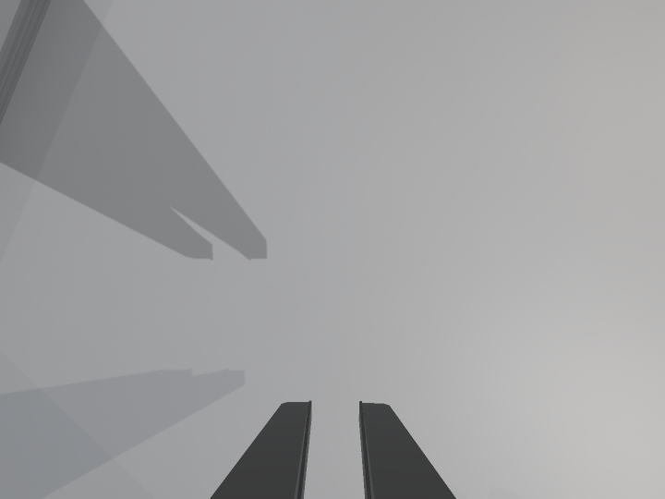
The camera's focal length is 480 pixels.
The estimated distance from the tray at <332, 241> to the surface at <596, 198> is 8.0 cm.
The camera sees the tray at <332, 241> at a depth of 14.6 cm.
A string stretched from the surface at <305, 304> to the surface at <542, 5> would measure 10.9 cm.
